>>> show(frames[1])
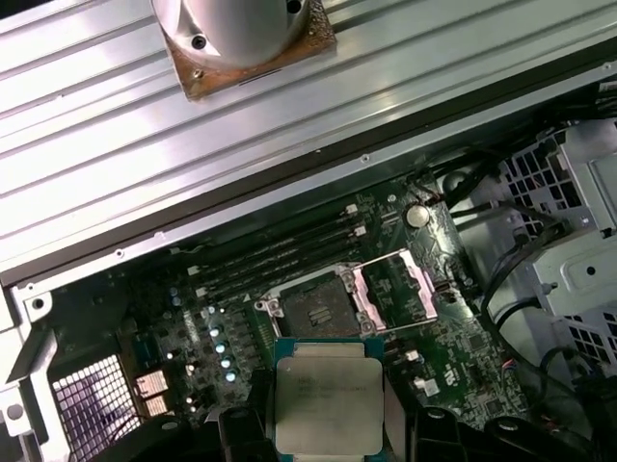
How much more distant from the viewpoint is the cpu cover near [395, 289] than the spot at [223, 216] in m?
0.143m
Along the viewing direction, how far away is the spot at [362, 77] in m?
0.378m
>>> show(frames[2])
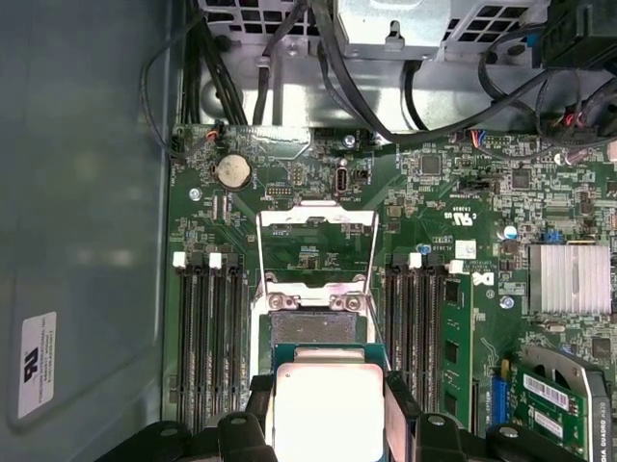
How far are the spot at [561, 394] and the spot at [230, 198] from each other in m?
0.202m
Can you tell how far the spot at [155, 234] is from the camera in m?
0.222m
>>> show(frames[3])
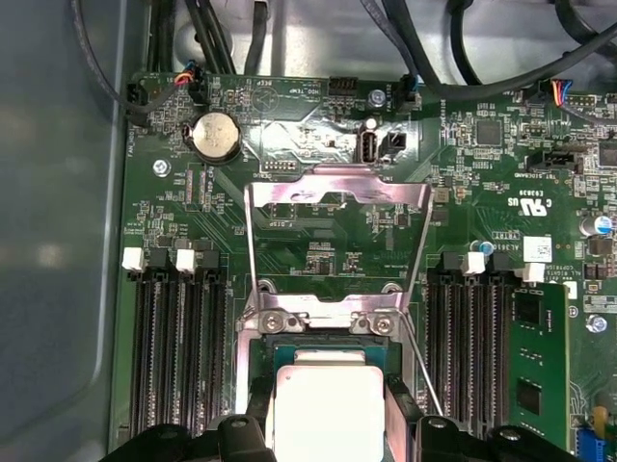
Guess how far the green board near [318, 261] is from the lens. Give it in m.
0.167m
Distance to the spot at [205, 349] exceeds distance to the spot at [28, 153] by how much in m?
0.050m
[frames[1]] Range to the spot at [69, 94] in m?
0.381m
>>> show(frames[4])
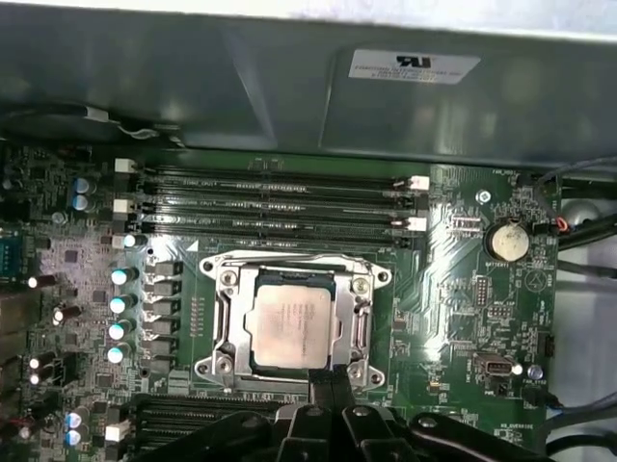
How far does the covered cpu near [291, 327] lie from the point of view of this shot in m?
0.199m
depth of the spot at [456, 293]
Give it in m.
0.208m
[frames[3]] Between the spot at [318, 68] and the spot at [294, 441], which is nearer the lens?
the spot at [294, 441]
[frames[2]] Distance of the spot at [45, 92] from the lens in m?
0.120m
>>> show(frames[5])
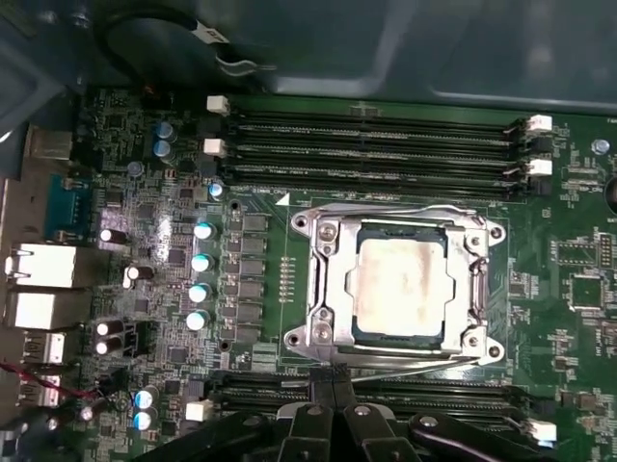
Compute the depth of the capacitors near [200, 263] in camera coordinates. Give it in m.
0.173m
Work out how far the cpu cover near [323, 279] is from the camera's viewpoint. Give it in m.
0.177m
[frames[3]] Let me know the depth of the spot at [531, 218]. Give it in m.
0.172m
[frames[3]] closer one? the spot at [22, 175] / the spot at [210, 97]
the spot at [22, 175]
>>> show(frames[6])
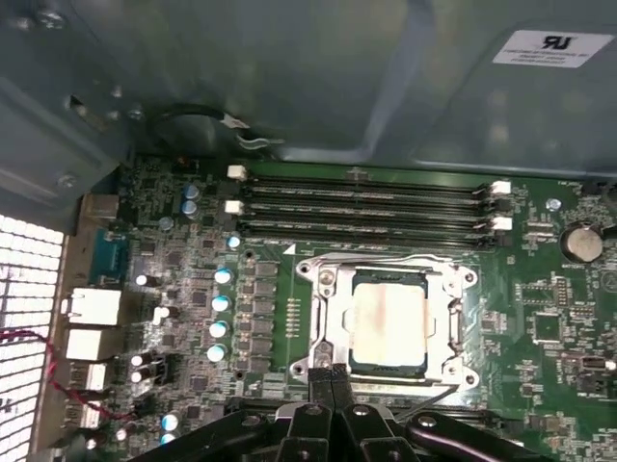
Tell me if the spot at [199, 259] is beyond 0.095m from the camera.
yes
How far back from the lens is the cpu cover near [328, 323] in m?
0.207m
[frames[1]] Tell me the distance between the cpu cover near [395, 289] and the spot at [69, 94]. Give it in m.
0.372m
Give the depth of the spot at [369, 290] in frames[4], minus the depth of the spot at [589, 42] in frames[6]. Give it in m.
0.084m
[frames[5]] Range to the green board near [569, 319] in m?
0.181m
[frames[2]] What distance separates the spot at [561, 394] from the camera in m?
0.178m
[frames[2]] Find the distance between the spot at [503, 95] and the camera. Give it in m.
0.229m
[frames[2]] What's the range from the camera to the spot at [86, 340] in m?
0.150m
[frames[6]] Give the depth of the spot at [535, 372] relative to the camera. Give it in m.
0.210m
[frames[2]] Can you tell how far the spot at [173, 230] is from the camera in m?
0.234m
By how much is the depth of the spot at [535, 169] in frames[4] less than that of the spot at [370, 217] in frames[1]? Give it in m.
0.142m
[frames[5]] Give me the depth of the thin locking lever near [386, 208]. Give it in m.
0.182m
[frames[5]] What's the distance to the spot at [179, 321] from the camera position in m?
0.179m
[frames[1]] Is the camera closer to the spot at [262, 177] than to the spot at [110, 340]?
yes
